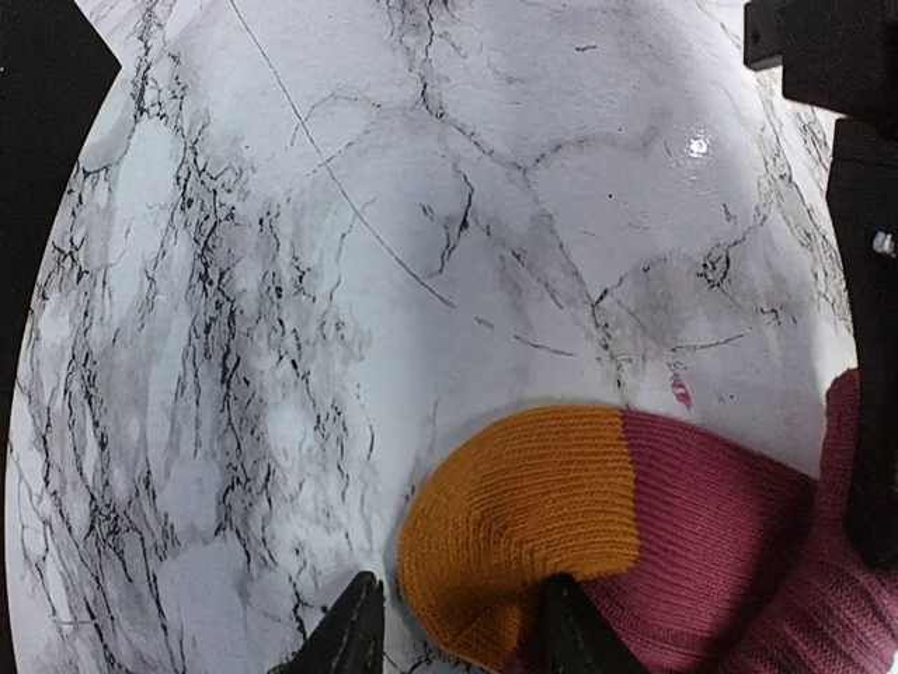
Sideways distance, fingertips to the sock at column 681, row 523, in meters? About 0.048 meters to the right.
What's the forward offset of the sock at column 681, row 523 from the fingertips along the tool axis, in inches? 0.2 inches or so.
